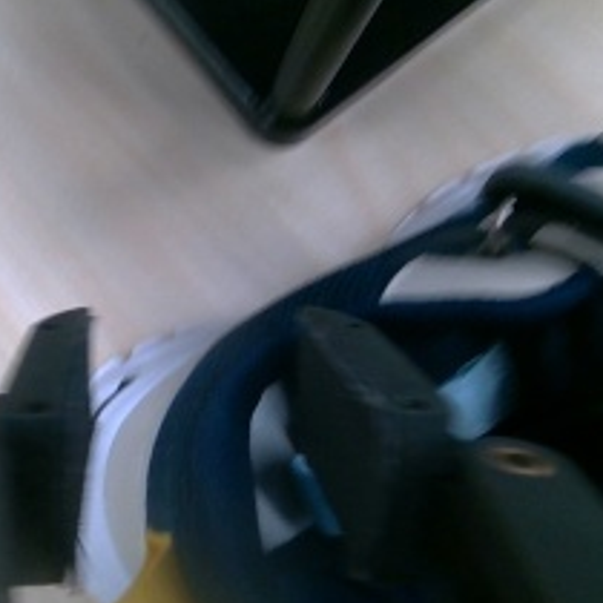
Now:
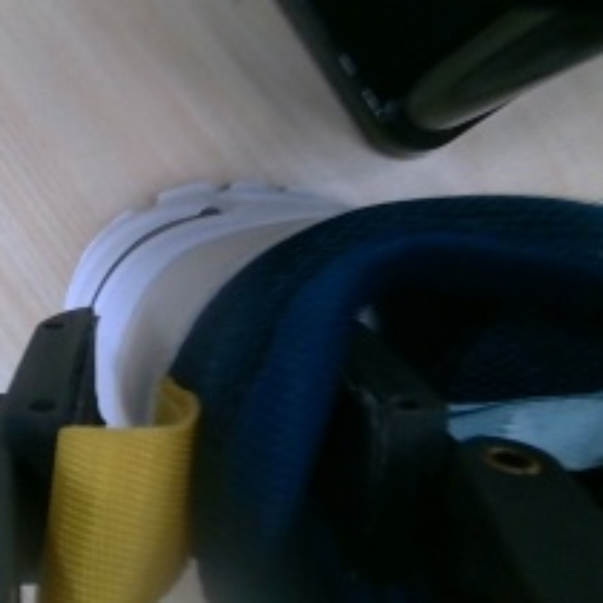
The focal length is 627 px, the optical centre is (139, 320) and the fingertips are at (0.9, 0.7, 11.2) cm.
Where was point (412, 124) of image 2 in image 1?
[285, 111]
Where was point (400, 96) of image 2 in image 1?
[268, 86]
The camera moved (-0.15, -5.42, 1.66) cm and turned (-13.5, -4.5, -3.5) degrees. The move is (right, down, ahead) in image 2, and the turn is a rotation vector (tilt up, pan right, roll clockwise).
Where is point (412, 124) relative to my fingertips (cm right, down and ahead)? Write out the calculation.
Match in image 1: (285, 111)
Lens distortion: small
With the camera's turn undone = (285, 111) rotated by (13.5, 4.5, 3.5) degrees = (378, -66)
Parallax in y = -66 - 124 = -190 px
Pixels from centre = -66 - 320 = -386 px
Depth = (focal length · move down - pixels from centre · move ahead) / parallax = (627 · (-5.42) - (-386) · 1.66) / (-190) = (-3398.34 - (-640.76)) / (-190) = -2757.58 / (-190) = 14.5 cm
Right of the camera = (x - centre x) · depth / focal length = (412 - 139) · 14.5 / 627 = 6.3 cm
Down from the camera = (y - centre y) · depth / focal length = (124 - 320) · 14.5 / 627 = -4.5 cm
From the fingertips = (right, down, depth) - fingertips = (6.3, -4.5, 14.5) - (0.9, 0.7, 11.2) = (5.4, -5.2, 3.3) cm
If I closed now, would that point be between the fingertips? no
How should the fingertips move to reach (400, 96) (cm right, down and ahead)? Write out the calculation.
Match in image 1: (268, 86)
Lens distortion: small
With the camera's turn undone = (268, 86) rotated by (13.5, 4.5, 3.5) degrees = (362, -98)
Parallax in y = -98 - 96 = -194 px
Pixels from centre = -98 - 320 = -418 px
Depth = (focal length · move down - pixels from centre · move ahead) / parallax = (627 · (-5.42) - (-418) · 1.66) / (-194) = (-3398.34 - (-693.88)) / (-194) = -2704.46 / (-194) = 13.9 cm
Right of the camera = (x - centre x) · depth / focal length = (400 - 139) · 13.9 / 627 = 5.8 cm
Down from the camera = (y - centre y) · depth / focal length = (96 - 320) · 13.9 / 627 = -5.0 cm
From the fingertips = (right, down, depth) - fingertips = (5.8, -5.0, 13.9) - (0.9, 0.7, 11.2) = (4.9, -5.7, 2.7) cm
If I closed now, would that point be between the fingertips? no
